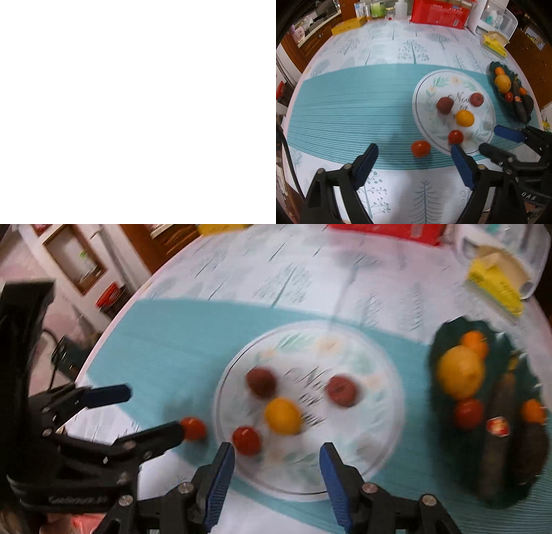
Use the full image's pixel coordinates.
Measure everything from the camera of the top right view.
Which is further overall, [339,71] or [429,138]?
[339,71]

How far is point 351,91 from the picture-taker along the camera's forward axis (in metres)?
0.198

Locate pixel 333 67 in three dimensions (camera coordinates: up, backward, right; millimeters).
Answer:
(149, -224, -241)

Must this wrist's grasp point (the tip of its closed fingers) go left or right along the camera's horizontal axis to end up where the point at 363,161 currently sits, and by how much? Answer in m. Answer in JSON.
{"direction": "left", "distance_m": 0.043}

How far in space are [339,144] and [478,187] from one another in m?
0.211

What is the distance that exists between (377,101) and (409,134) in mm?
88

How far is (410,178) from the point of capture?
15.0 cm

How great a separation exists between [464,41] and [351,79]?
1.448 ft

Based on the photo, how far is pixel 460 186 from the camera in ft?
0.483

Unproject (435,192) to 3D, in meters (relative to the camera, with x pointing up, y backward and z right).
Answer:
(-0.128, -0.143, 0.037)

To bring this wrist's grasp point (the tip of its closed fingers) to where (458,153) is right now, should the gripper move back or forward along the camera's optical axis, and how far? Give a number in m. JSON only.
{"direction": "back", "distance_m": 0.041}

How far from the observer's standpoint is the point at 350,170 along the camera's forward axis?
0.065 metres

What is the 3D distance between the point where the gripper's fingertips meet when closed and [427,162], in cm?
5.6

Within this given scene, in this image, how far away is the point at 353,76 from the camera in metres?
0.212

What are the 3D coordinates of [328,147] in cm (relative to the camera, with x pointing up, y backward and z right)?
(-6.1, -15.2, -16.7)

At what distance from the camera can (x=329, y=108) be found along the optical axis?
0.180m

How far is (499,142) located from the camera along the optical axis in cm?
18.1

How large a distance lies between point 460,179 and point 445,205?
0.057 metres

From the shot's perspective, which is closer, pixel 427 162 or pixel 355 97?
pixel 427 162

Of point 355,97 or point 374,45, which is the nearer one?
point 355,97

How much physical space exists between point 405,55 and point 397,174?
0.891 ft

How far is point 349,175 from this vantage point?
0.062 meters

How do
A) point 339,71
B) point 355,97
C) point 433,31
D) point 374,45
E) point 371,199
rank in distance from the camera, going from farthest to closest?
point 433,31 > point 374,45 > point 339,71 > point 355,97 > point 371,199

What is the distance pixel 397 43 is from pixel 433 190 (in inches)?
14.88

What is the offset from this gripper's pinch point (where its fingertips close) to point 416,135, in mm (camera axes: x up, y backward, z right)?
(3, -46, 6)

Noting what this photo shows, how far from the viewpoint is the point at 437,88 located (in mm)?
214

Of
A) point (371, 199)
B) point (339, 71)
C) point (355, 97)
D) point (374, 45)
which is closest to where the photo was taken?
point (371, 199)
